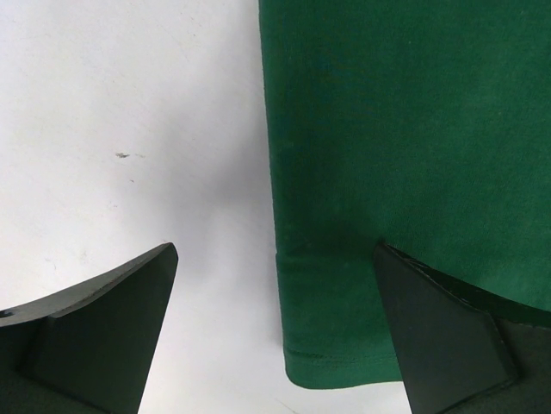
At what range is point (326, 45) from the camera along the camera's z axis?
11.5 centimetres

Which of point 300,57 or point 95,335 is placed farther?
point 300,57

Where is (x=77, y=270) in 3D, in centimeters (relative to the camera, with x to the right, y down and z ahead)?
(-13.2, 3.8, 22.1)

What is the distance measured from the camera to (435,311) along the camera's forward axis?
0.093 metres

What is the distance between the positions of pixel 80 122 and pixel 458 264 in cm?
18.4

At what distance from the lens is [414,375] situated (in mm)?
108

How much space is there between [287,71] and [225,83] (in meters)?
0.028

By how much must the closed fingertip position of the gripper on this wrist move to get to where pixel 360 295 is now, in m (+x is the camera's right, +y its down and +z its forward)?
(0.040, 0.021, 0.007)

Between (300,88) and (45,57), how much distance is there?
120 mm

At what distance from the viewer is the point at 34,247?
0.221 meters

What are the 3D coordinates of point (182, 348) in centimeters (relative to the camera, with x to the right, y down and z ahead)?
(-6.5, 9.3, 23.1)

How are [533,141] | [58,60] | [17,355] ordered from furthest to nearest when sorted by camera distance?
[58,60], [533,141], [17,355]

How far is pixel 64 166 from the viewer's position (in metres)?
0.179

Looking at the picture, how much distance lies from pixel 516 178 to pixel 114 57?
0.164 metres

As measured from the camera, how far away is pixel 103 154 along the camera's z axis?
16.8cm

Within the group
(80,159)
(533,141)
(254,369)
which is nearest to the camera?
(533,141)

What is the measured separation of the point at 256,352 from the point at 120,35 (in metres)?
0.183

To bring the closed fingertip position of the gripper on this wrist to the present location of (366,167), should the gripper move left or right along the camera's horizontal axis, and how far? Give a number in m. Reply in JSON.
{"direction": "right", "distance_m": 0.035}

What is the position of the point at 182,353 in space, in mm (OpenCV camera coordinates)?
(-66, 97, 233)

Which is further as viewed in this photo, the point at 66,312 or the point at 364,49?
the point at 364,49

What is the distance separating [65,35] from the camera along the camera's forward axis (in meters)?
0.143

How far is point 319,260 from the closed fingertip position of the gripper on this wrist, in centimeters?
2.1

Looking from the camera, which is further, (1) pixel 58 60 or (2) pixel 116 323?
(1) pixel 58 60

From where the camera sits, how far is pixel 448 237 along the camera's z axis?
0.440 feet

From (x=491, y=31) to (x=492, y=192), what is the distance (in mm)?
53

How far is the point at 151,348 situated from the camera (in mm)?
123

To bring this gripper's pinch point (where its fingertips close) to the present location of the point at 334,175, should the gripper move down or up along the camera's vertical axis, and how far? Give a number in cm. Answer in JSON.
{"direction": "up", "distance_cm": 3.1}
